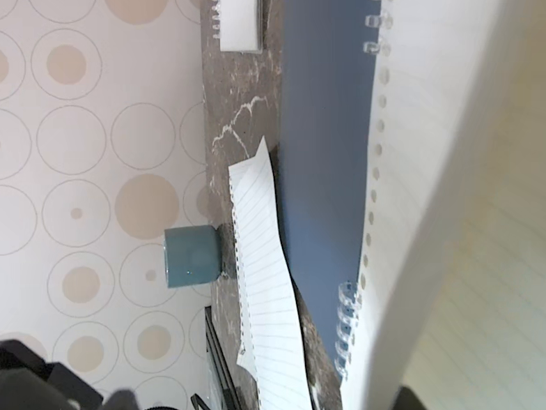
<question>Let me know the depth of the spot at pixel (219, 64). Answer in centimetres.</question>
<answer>About 56.7 cm.</answer>
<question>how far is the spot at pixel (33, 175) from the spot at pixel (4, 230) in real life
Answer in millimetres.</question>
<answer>About 91 mm.</answer>
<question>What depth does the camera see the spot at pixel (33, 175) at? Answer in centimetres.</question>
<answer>72.7 cm from the camera.</answer>
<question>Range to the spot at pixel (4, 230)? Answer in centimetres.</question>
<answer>I'd say 73.2 cm.</answer>
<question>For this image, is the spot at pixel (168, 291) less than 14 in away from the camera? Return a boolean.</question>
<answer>false</answer>
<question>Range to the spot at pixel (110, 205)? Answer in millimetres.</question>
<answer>Roughly 771 mm from the viewpoint.</answer>
